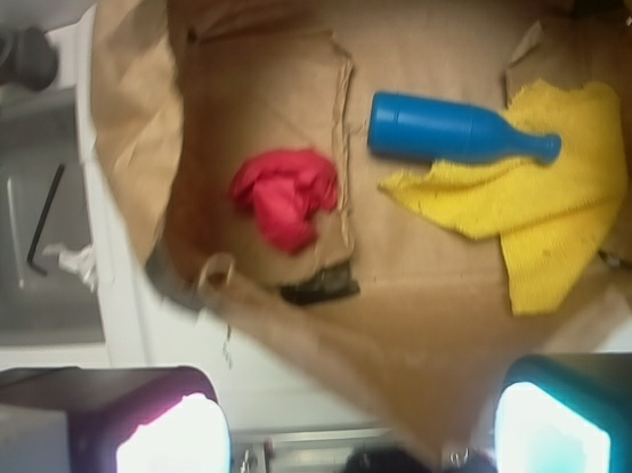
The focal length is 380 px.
To grasp the blue bottle, what opening width is needed?
33 mm.
i need the depth for the blue bottle
218 mm.
